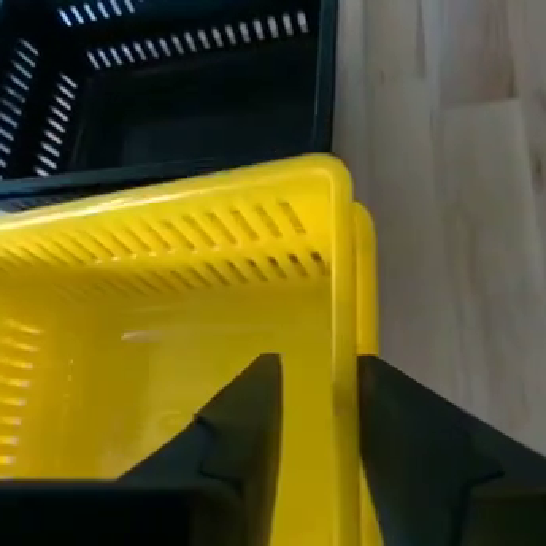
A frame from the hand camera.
(1) Which direction along the image's vertical axis must the gripper shift to point at the black basket near 134,92?
Solution: up
(2) Give the straight-line distance between the yellow basket near 83,310 and the tool tip. (Unit: m) A rough figure will do.
Solution: 0.17
(3) Along the gripper's pointing direction, how far is the fingertip plane from the black basket near 134,92? (Unit: m) A rough figure will do.
Solution: 0.26
